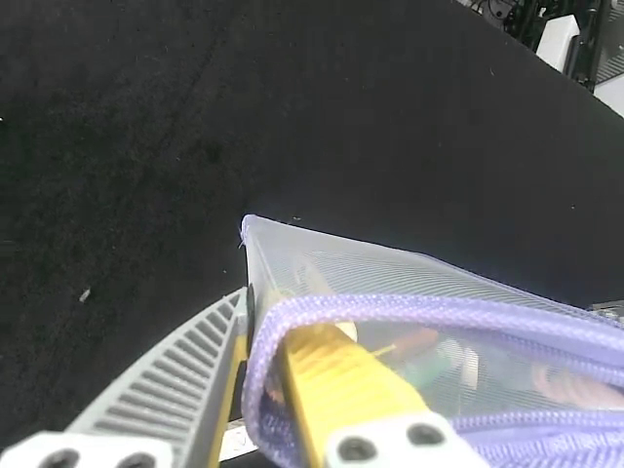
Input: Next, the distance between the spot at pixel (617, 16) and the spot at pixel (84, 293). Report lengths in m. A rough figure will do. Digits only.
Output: 1.36
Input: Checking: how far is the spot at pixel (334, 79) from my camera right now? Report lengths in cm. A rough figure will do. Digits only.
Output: 32
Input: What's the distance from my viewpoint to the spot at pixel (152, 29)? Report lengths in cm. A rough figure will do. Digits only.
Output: 29
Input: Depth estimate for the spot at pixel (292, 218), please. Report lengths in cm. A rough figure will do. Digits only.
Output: 30
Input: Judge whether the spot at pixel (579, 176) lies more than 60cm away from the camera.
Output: no
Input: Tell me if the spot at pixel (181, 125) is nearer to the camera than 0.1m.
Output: no
